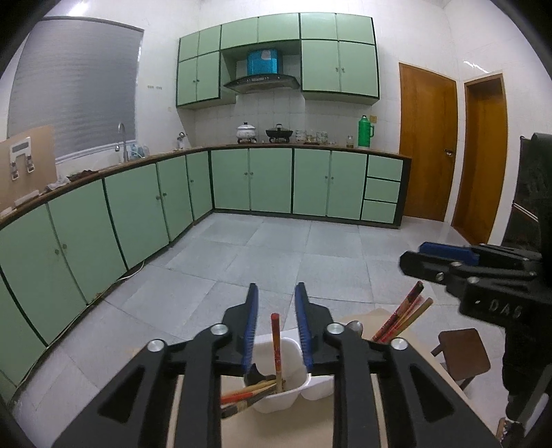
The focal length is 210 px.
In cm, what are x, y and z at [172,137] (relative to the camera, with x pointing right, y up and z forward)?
(-126.6, 119.1, 217.3)

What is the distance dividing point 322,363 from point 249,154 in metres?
2.205

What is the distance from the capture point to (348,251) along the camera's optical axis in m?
1.640

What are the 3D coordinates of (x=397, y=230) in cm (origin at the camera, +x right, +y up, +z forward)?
(130.8, 4.3, 200.2)

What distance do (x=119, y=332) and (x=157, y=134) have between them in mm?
2040

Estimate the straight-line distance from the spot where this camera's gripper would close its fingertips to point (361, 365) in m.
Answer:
0.079

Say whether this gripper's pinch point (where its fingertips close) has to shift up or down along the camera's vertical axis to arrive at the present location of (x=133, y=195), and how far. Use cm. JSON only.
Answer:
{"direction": "up", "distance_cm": 31.0}

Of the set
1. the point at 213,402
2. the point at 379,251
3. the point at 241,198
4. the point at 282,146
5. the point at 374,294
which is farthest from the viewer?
the point at 241,198

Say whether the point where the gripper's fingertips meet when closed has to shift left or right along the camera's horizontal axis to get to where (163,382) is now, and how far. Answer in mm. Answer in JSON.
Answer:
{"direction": "left", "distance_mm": 39}

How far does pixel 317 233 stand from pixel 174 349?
1919 mm

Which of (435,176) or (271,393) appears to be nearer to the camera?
(271,393)

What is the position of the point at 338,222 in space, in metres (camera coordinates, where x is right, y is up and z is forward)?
(0.656, 0.126, 2.161)

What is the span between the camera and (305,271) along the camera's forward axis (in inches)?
55.62

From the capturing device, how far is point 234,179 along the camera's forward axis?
2231 mm

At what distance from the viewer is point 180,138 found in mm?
2221

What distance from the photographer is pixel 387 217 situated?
1978 mm

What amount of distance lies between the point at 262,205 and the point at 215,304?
54.71 inches

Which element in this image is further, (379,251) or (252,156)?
(252,156)

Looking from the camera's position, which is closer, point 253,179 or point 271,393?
point 271,393

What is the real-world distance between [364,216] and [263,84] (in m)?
1.802

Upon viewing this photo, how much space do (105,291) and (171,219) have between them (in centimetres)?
85.3

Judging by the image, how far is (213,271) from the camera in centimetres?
140.2

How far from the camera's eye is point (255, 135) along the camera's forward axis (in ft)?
7.316

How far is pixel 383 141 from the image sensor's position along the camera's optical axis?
6.932 ft

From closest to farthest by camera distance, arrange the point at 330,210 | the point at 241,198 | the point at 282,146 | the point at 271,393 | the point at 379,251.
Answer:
the point at 271,393 < the point at 379,251 < the point at 282,146 < the point at 330,210 < the point at 241,198

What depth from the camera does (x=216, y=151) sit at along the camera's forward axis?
2.130 m

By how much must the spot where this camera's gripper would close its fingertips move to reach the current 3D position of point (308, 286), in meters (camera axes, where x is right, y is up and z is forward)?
(0.200, -0.285, 1.146)
